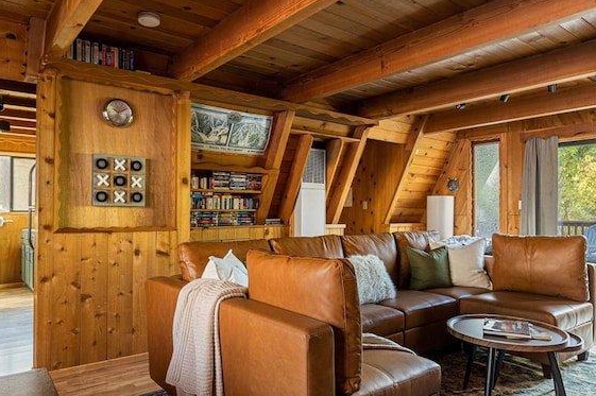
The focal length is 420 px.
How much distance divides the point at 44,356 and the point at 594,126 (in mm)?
5964

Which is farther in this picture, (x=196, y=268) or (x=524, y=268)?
(x=524, y=268)

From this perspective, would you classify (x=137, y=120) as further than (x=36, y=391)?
Yes

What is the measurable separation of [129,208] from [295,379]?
2.41 meters

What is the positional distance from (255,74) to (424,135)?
109 inches

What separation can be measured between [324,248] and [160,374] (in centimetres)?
159

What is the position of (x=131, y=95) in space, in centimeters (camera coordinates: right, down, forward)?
(-136, -84, 342)

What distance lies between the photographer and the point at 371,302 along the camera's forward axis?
10.8 feet

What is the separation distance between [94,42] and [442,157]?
5.03 meters

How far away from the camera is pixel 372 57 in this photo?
3.54 metres

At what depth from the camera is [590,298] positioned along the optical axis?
3.47 meters

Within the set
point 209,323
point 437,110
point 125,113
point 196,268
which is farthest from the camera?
point 437,110

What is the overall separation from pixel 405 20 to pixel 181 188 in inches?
85.8

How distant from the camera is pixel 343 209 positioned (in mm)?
6952

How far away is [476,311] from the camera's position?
3.33 m

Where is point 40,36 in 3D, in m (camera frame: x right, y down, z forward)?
(-1.85, -1.16, 3.00)

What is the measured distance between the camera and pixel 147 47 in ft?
11.4

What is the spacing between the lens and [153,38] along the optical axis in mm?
3294

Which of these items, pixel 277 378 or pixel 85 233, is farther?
pixel 85 233

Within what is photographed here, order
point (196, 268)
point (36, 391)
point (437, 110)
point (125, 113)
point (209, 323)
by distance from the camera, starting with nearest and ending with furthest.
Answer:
point (36, 391), point (209, 323), point (196, 268), point (125, 113), point (437, 110)

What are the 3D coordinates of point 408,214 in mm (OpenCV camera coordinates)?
(1744, 270, 6769)

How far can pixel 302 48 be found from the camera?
139 inches

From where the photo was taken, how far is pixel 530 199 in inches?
214
